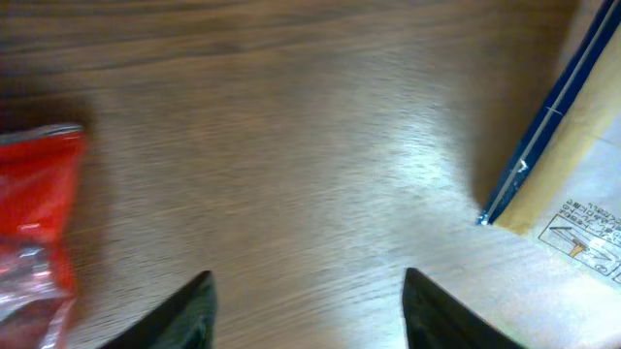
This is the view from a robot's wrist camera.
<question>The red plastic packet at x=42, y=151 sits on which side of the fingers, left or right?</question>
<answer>left</answer>
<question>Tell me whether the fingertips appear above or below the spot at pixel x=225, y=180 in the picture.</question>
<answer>below</answer>
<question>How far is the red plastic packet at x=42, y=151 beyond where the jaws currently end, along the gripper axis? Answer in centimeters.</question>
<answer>1.6</answer>
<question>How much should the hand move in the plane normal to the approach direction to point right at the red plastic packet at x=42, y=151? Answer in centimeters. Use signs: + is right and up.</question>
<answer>[-8.0, 3.7]</answer>
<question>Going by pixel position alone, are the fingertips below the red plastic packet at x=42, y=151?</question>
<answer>yes</answer>
